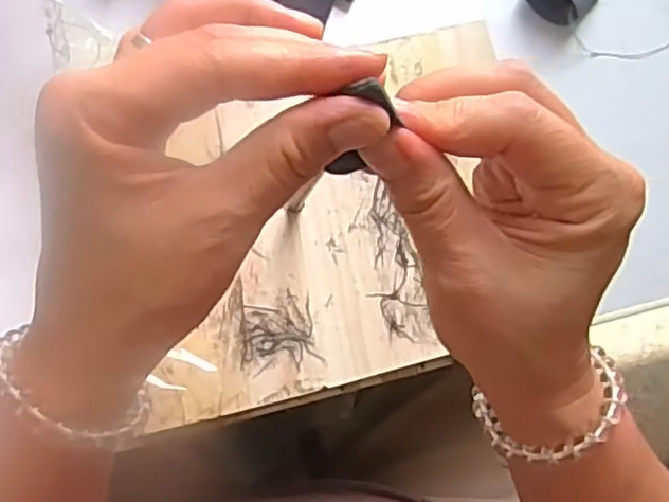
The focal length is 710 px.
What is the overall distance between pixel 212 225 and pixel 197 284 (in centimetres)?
1.8

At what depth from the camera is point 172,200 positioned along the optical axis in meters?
0.190

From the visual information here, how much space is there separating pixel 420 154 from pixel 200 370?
0.212 metres

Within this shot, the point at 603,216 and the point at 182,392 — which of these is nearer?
the point at 603,216

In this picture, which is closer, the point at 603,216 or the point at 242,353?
the point at 603,216

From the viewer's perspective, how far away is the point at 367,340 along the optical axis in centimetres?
38.7

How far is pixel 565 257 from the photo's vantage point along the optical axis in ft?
0.719

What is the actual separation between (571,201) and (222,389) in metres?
0.223

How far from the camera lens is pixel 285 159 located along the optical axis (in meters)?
0.191

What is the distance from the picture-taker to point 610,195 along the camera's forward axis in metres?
0.212

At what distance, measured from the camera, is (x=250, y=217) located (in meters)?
0.195

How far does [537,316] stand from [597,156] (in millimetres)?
50

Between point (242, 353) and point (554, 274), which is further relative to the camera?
point (242, 353)

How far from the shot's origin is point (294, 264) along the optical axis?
1.276ft

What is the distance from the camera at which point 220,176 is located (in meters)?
0.192

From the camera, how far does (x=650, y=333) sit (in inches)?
47.31

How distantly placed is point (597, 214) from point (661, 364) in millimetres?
1104

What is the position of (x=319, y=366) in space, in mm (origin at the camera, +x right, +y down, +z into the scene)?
(-9, 63, 380)

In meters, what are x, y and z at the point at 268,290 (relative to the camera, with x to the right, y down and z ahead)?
(-0.037, 0.022, 0.384)

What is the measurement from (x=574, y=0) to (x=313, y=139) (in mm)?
311

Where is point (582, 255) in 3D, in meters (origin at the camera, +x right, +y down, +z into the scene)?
(0.075, 0.002, 0.218)
